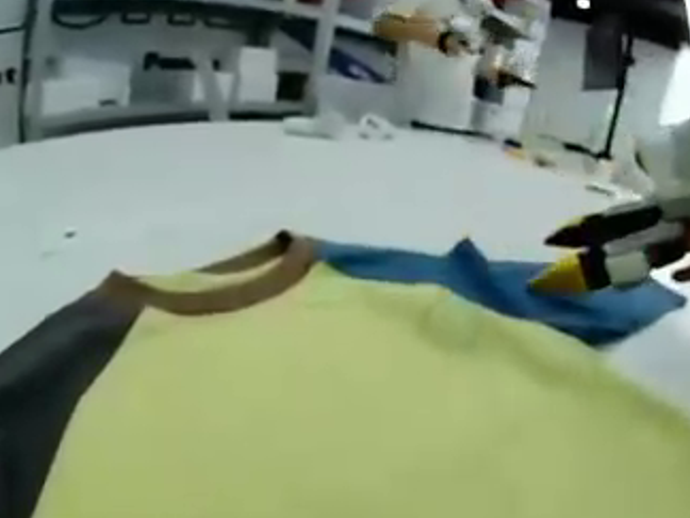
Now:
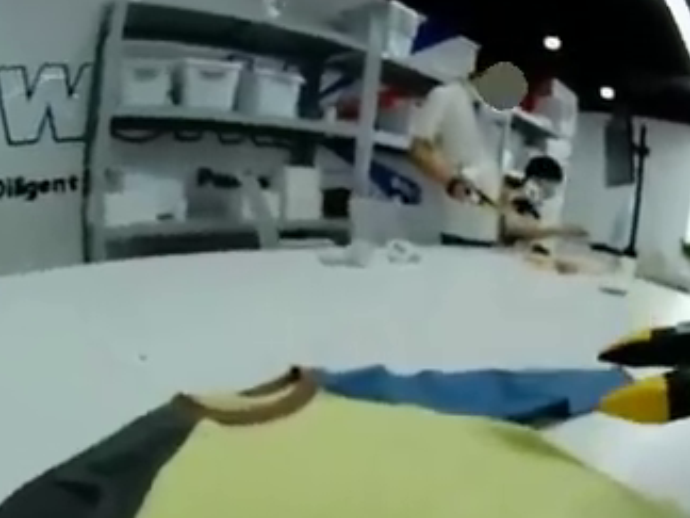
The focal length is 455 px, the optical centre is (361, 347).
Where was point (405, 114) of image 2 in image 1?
[370, 1]
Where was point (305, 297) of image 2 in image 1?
[272, 164]
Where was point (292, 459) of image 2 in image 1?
[293, 370]
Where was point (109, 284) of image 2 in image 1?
[42, 164]
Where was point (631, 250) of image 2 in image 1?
[606, 154]
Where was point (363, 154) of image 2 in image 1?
[324, 37]
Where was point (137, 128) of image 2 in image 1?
[81, 13]
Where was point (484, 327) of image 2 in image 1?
[487, 207]
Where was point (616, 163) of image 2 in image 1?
[599, 69]
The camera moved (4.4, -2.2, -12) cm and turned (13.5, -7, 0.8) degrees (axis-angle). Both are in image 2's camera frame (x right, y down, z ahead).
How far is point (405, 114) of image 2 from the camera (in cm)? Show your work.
Match in image 1: (370, 1)
Lens distortion: too large to triangulate
Depth by eye ≈ 287.0 cm
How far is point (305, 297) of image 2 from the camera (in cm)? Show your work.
Match in image 1: (272, 164)
Lens distortion: too large to triangulate
Depth by eye ≈ 75.5 cm
